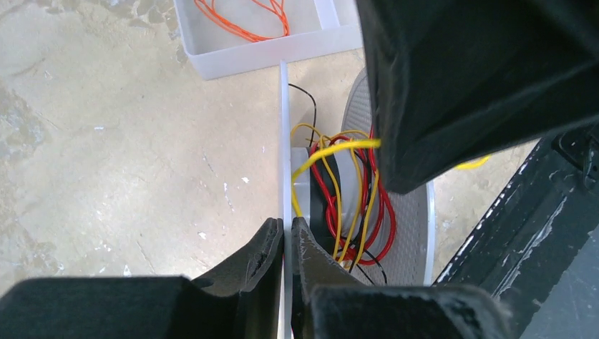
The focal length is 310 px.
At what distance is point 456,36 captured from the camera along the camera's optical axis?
71 millimetres

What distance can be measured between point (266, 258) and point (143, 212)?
26.2 cm

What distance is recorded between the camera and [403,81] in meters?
0.073

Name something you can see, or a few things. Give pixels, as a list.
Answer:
- clear bin [268,59]

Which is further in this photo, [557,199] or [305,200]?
[557,199]

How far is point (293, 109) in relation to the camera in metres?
0.335

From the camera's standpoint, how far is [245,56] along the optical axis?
0.976ft

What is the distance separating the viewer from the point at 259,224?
32.1cm

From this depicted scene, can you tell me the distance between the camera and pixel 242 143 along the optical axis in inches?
12.84

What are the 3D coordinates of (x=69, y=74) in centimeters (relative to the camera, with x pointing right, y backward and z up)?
(-23.5, -31.4, 9.7)

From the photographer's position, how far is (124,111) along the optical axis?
316mm

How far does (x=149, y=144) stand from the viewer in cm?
31.6

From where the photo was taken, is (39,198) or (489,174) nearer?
(39,198)

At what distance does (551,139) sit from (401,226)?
1.084ft

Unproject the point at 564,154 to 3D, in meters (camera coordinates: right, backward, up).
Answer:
(0.314, -0.357, 0.018)

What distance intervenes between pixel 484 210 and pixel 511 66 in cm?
32.5

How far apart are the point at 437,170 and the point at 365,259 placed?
0.087 m

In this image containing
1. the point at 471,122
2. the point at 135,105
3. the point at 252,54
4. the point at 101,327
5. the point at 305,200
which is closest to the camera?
the point at 101,327
